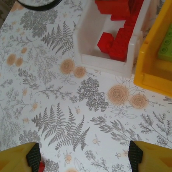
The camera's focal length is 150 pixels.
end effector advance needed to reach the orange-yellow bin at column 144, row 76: 16 centimetres.
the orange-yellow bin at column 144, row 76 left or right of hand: Right.
